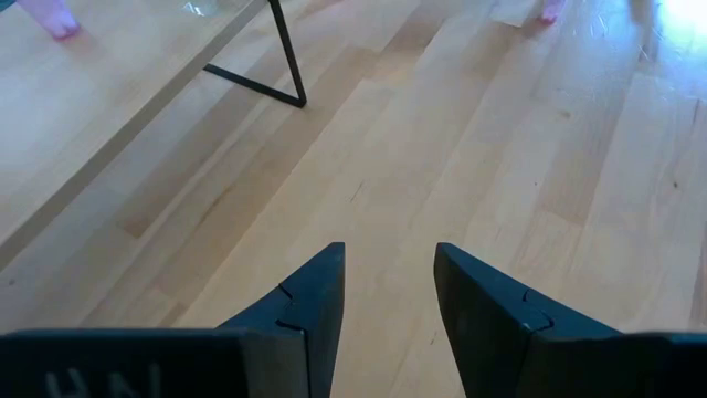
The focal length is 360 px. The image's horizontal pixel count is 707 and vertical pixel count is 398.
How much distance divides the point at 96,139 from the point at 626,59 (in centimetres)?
55.1

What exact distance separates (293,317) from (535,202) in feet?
1.116

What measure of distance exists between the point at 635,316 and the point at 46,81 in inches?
19.61

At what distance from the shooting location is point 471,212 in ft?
1.141

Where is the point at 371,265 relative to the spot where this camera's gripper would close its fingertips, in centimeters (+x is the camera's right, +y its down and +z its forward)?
(0.4, 3.9, 22.0)

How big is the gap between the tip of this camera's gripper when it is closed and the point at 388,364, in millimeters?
213

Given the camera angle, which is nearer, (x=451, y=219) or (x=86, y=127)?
(x=86, y=127)

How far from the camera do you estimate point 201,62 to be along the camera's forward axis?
10.59 inches

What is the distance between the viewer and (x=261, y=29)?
498mm

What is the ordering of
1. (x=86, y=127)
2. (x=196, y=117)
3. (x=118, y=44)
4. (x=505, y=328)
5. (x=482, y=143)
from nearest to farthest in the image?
1. (x=505, y=328)
2. (x=86, y=127)
3. (x=118, y=44)
4. (x=482, y=143)
5. (x=196, y=117)

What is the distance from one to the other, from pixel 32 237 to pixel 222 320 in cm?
15.3

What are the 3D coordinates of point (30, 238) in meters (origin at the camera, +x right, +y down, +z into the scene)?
(-0.195, 0.021, 0.212)

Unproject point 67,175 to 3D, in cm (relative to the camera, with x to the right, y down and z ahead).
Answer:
(-18.0, -1.7, 22.0)

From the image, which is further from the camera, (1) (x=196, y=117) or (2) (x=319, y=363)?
(1) (x=196, y=117)

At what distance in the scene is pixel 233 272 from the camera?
336 millimetres

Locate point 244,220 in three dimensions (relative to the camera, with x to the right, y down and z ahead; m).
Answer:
(-0.113, 0.018, 0.361)

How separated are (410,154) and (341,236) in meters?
0.117

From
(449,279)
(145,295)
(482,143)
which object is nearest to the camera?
(449,279)

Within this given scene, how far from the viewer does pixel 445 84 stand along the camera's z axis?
0.428 m

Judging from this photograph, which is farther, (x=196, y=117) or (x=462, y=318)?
(x=196, y=117)

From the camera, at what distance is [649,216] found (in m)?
0.334

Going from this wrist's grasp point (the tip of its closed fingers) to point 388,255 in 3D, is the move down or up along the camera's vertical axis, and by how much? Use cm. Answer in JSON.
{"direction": "down", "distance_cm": 3.0}

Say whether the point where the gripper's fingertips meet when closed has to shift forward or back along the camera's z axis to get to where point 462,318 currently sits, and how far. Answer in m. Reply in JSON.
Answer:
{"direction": "back", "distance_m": 0.026}

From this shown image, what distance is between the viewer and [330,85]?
0.440m

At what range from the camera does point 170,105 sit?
1.444 feet

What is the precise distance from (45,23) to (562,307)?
15.00 inches

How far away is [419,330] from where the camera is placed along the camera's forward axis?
30.1 cm
